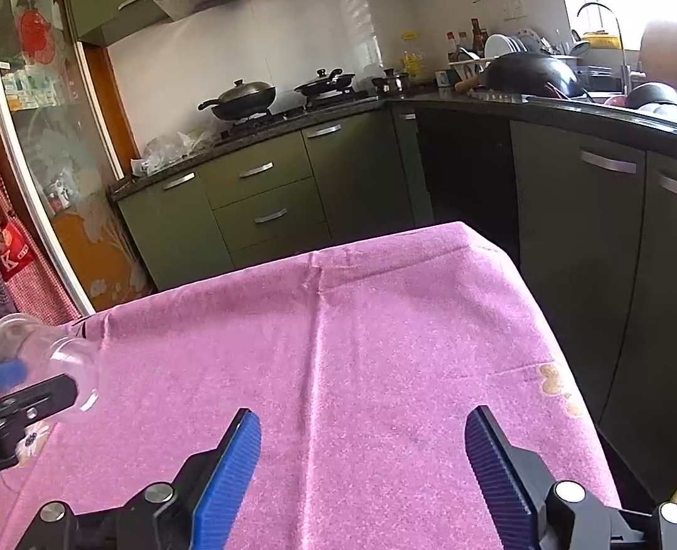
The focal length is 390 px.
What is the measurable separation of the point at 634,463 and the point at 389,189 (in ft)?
4.681

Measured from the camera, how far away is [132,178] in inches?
64.48

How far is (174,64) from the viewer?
67.61 inches

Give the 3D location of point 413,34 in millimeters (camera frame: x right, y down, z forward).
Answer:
(396, -1359, 1824)

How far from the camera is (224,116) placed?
5.456 feet

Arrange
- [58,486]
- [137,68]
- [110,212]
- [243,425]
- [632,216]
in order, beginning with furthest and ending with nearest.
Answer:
[137,68], [110,212], [632,216], [58,486], [243,425]

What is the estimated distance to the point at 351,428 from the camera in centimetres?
21.0

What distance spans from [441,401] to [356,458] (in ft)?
0.195

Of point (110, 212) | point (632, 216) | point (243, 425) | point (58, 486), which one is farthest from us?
point (110, 212)

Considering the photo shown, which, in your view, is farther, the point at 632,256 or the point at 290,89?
the point at 290,89

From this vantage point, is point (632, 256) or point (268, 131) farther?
point (268, 131)

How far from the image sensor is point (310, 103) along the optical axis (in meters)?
1.725

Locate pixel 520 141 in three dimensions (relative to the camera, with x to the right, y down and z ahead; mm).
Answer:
(404, -314, 768)

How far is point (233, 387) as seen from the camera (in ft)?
0.879

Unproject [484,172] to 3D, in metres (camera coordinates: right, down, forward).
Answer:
(0.396, -0.293, 0.988)

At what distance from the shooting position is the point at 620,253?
0.558m

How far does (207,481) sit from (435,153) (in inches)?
52.70

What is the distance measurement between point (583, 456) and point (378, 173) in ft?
5.276

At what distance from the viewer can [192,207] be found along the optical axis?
156.7 centimetres

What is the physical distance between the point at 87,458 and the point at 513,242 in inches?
40.00

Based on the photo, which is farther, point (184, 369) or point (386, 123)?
point (386, 123)

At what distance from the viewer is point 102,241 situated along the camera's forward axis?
1323 millimetres

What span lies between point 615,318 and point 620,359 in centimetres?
8.8
